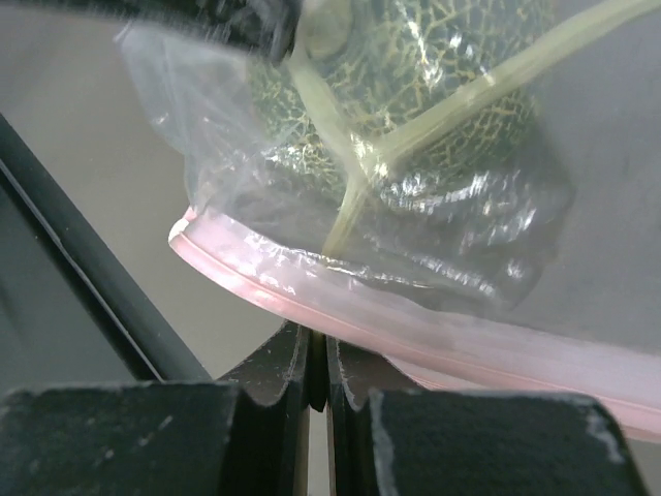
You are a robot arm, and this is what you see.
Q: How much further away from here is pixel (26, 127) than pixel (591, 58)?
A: It's 13.6 cm farther away.
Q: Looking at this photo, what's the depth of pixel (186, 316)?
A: Approximately 25.7 cm.
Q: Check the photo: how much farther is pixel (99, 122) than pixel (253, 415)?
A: Estimated 26.6 cm.
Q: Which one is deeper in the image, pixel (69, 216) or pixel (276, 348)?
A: Pixel (69, 216), by depth.
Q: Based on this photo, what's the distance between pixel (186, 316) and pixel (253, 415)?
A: ~23.7 cm
